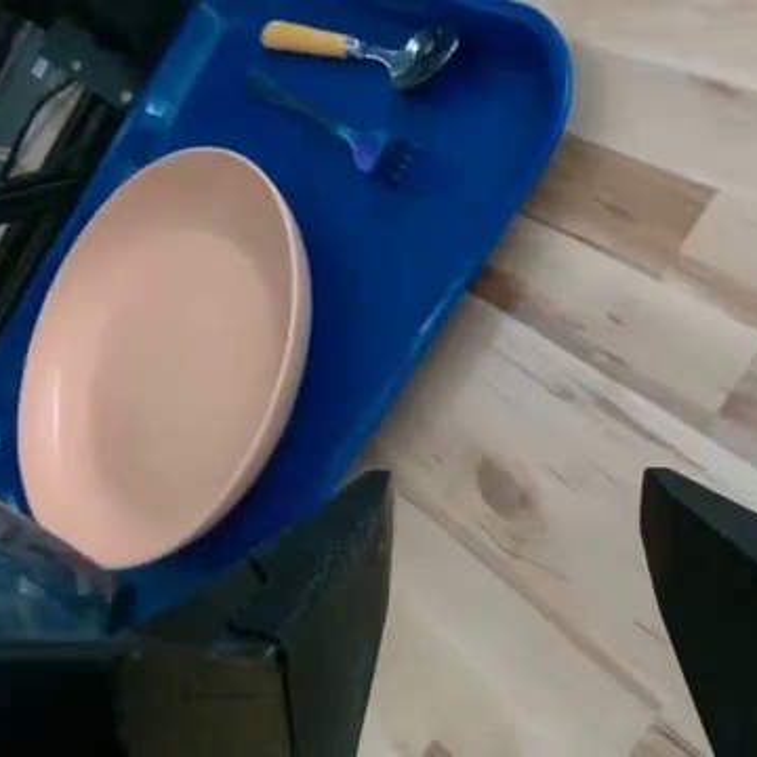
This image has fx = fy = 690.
Q: How should the gripper move sideways to line up with the spoon located at (413, 64): to the left or to the right?
A: Left.
Q: Should the tray located at (402, 240) go down or up in the frame in order to reach the spoon located at (413, 64)?
A: Up.
Q: Should the robot move its gripper left or right to get away from the fork located at (385, 154)?
A: Right.
Q: As pictured, are the gripper fingers to the right or the left of the tray located at (402, 240)?
A: Right.
